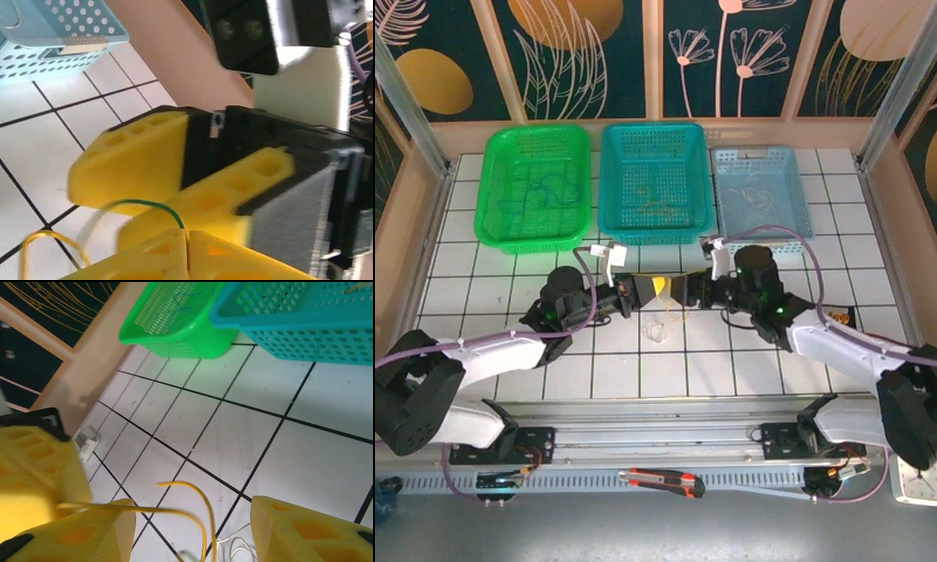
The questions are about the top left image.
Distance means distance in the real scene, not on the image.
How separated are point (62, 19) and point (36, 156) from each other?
220 millimetres

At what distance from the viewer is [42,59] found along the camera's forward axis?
35.2 centimetres

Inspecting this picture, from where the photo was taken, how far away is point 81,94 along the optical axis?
455mm

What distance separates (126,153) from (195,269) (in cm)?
9.3

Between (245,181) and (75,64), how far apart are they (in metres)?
0.36

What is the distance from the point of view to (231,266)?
7.5 cm

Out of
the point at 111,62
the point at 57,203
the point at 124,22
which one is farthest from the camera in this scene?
the point at 124,22

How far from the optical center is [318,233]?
0.12 metres

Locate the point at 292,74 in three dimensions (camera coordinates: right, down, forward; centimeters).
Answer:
(4.8, -3.0, 16.5)

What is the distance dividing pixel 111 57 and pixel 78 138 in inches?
8.41

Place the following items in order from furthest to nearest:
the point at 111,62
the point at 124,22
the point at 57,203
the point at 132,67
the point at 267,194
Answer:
the point at 124,22, the point at 132,67, the point at 111,62, the point at 57,203, the point at 267,194

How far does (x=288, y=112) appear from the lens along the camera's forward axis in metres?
0.17

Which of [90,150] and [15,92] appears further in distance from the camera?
[15,92]

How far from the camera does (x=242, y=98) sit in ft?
2.28

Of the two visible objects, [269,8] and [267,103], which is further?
[267,103]

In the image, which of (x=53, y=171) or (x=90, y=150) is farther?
(x=53, y=171)

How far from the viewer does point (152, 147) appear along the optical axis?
16.7 cm

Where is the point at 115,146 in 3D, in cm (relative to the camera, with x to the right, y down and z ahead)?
(-3.1, 0.3, 16.2)

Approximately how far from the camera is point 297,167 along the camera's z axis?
0.12 m

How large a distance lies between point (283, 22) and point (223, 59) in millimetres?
31

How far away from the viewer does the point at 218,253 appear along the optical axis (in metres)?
0.08

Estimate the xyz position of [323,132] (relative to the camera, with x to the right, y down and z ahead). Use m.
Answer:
(0.055, -0.003, 0.148)

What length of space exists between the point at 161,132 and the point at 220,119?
0.119ft
